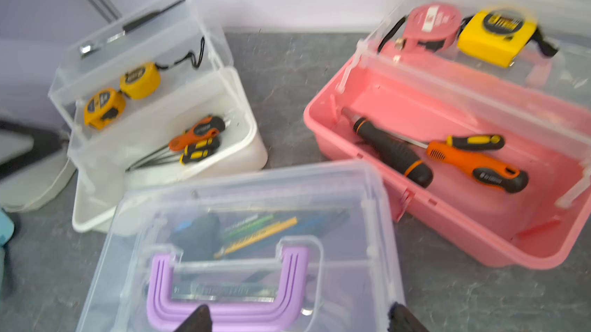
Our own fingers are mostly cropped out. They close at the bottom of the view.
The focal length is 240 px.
How far left/right must the TCP travel to sit in line with the handle at (493, 172)?
[a] 0.212 m to the left
[b] 0.212 m to the right
b
Could you tell me how far to the left or right the pink toolbox at (507, 228) is from the fingers?
[a] 0.228 m to the left
[b] 0.228 m to the right
b
Report the depth value at the handle at (493, 172).
[a] 0.426 m
[b] 0.711 m
[c] 0.255 m
c
From the fingertips, how far forward (along the gripper axis) is the pink toolbox at (507, 228)?
[a] 0.329 m
[b] 0.032 m
[c] 0.069 m
[d] 0.150 m
d
